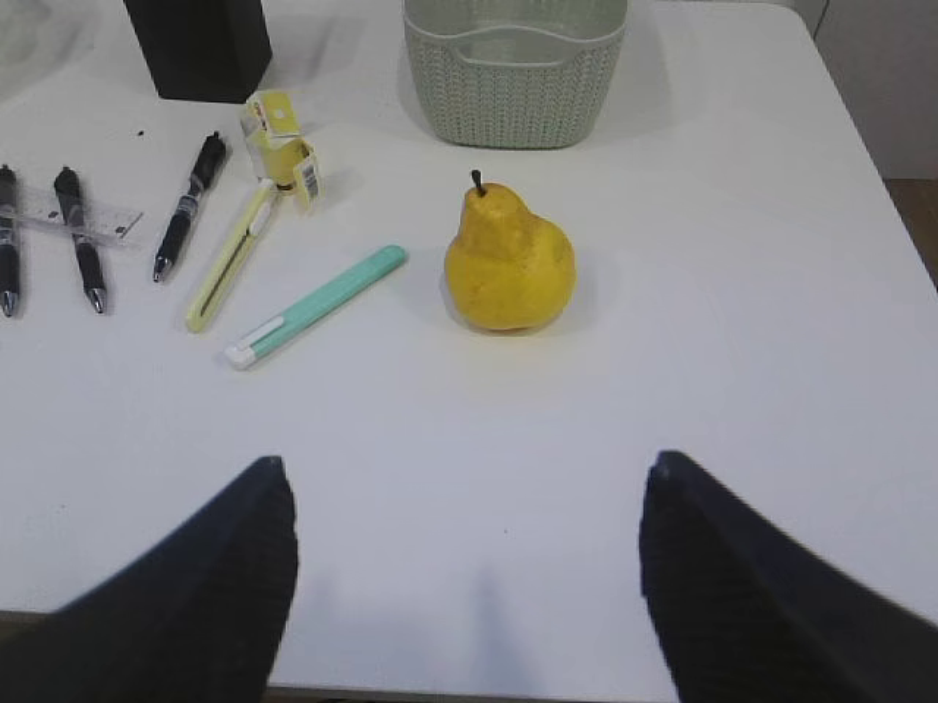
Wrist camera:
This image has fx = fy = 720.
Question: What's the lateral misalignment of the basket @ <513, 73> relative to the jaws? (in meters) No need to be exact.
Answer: About 0.04 meters right.

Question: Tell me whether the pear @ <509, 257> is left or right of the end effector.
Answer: Going by the photo, right.

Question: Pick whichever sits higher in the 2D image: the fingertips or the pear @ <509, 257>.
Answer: In the 2D image, the pear @ <509, 257> appears higher than the fingertips.

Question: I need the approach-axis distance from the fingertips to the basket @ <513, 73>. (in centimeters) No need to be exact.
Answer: That'd be 40 centimeters.

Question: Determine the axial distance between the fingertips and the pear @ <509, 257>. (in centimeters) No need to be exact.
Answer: 26 centimeters in the pointing direction.

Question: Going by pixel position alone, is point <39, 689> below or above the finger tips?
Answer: Point <39, 689> appears below the finger tips in the shot.

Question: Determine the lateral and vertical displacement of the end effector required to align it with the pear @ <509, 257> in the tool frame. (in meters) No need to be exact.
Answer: Go 0.03 meters right and 0.05 meters down.

